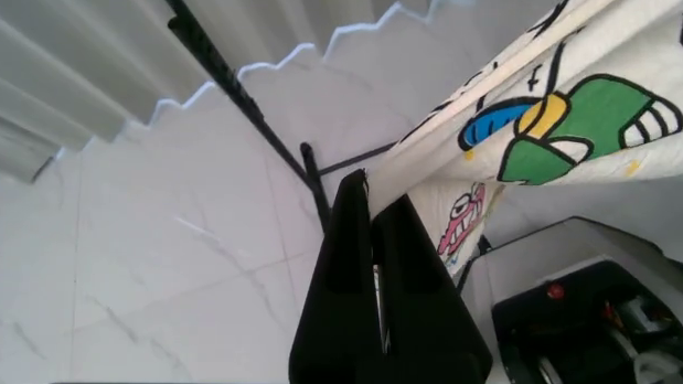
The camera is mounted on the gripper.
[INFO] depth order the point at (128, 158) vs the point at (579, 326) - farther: point at (128, 158)
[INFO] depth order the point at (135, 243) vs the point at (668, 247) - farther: point at (135, 243)
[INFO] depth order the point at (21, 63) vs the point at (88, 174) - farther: point at (88, 174)
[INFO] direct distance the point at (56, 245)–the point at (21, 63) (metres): 0.7
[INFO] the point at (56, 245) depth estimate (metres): 1.3
